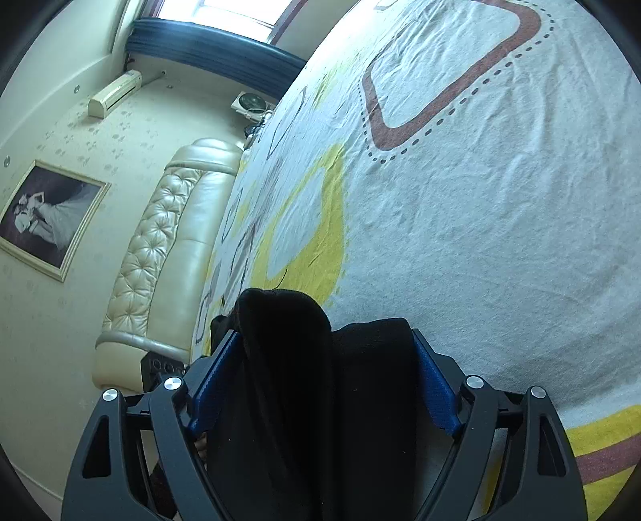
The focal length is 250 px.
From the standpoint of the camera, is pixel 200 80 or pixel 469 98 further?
pixel 200 80

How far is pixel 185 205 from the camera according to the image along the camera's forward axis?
1373 mm

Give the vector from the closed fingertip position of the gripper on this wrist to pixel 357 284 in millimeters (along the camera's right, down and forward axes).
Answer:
(23, -24, 41)

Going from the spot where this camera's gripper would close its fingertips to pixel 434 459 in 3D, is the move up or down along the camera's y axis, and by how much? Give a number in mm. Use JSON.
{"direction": "down", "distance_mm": 51}

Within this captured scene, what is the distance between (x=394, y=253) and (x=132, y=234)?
183.0cm

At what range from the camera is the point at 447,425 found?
0.198ft

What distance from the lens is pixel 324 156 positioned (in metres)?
0.300

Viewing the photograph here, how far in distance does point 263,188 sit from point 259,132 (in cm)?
147.3

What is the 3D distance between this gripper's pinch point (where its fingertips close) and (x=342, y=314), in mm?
47

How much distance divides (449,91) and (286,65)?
293.2 centimetres

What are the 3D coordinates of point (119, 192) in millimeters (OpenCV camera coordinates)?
(-1583, -574, 1358)

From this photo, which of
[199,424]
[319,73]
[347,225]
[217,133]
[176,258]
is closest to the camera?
[199,424]

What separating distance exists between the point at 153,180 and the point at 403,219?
6.930ft

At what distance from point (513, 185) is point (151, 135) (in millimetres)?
2632

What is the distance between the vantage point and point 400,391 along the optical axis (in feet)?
0.324

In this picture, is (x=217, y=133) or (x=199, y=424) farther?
(x=217, y=133)

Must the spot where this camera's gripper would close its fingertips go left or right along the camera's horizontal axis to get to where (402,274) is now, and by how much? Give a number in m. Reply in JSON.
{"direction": "right", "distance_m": 0.044}

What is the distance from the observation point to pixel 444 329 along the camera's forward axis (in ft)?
0.336

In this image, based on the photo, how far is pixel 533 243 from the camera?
7.3 cm

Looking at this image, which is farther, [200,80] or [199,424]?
[200,80]

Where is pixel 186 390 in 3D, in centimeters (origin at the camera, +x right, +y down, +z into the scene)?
(-4.8, 4.3, 6.9)

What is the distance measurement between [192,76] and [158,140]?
1207mm

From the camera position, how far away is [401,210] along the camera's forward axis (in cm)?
15.2

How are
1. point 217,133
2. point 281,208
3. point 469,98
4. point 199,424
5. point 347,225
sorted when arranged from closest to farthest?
point 199,424, point 469,98, point 347,225, point 281,208, point 217,133

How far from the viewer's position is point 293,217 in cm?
32.7

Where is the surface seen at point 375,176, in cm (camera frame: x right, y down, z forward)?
(4.2, -7.4, 18.9)

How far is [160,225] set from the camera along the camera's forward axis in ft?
4.131
